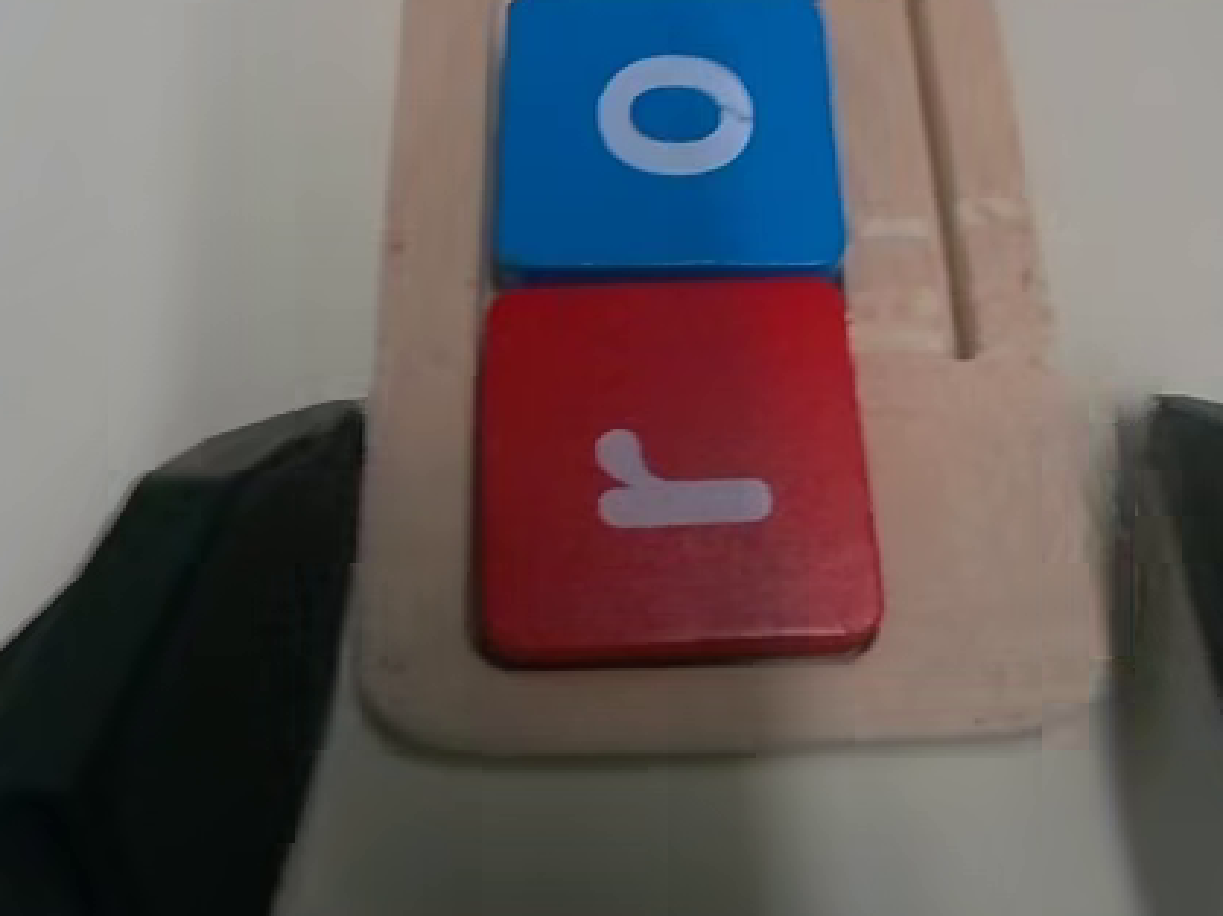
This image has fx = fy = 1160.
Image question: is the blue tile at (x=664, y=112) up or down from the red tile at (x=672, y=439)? Up.
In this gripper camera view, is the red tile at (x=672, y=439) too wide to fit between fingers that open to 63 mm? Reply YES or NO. NO.
